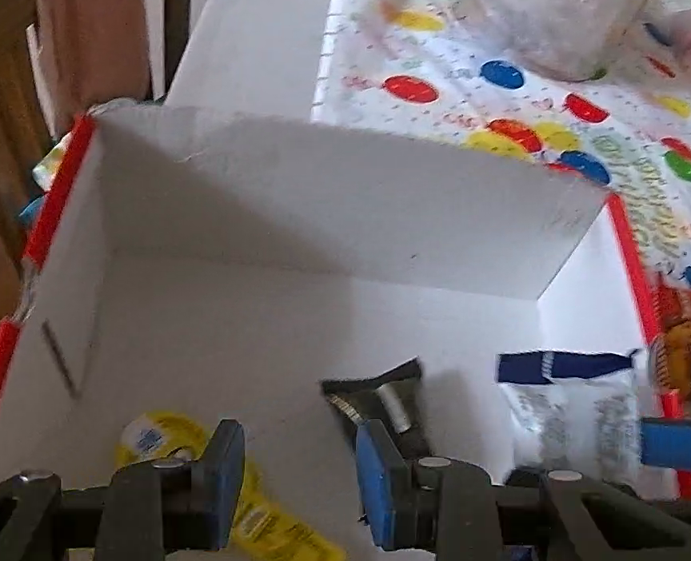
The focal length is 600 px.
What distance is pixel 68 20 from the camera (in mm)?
582

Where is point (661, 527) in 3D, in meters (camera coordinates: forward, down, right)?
(0.072, 0.035, 0.046)

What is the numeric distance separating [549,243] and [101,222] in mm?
253

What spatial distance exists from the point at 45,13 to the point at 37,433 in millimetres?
526

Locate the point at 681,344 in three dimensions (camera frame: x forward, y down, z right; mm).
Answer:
(349, 40, 223)

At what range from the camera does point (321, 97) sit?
460 mm

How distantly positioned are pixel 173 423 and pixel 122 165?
0.132 meters

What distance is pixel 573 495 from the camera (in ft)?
0.285

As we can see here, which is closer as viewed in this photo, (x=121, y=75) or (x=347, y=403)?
(x=347, y=403)

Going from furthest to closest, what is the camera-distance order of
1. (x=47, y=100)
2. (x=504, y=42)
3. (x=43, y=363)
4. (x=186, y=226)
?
(x=47, y=100) > (x=504, y=42) > (x=186, y=226) > (x=43, y=363)

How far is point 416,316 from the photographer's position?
35.5cm

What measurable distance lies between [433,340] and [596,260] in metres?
0.105

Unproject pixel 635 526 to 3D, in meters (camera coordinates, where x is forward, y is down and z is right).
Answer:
(0.076, 0.036, 0.044)

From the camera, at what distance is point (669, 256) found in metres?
0.445

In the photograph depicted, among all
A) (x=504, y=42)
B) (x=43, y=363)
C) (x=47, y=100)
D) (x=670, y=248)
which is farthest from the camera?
(x=47, y=100)

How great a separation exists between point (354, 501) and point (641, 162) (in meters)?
0.420

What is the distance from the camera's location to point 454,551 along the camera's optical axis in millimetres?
74

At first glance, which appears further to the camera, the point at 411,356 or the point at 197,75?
the point at 197,75

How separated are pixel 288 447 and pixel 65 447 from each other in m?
0.113

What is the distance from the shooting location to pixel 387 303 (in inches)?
14.02

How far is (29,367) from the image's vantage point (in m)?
0.207

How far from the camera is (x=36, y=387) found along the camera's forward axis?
21.9cm

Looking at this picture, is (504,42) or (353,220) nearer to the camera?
(353,220)
